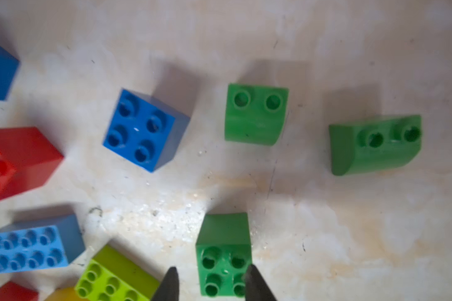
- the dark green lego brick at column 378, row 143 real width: 3 centimetres
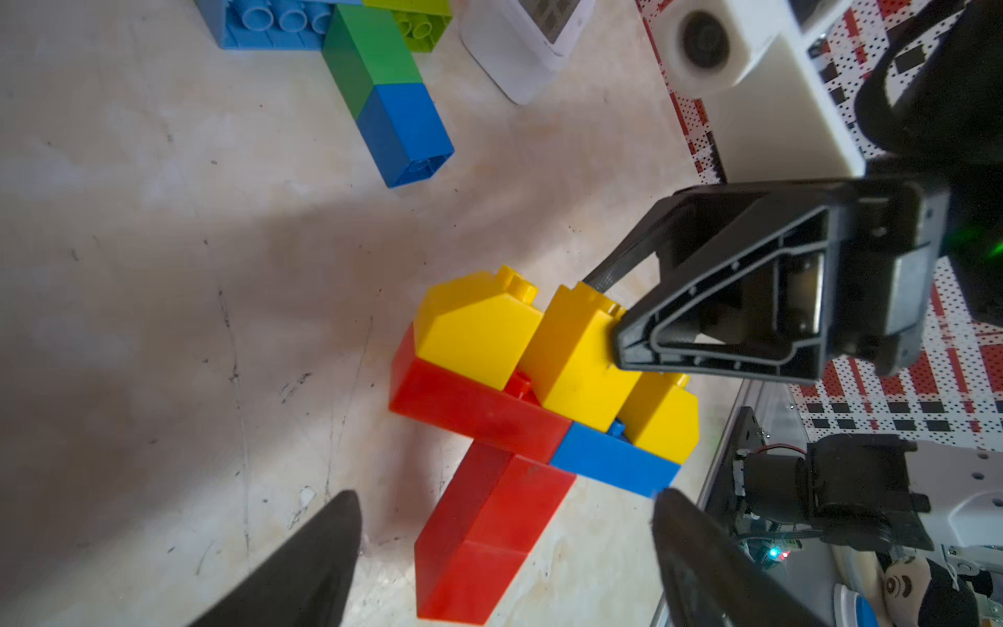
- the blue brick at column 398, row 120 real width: 4 centimetres
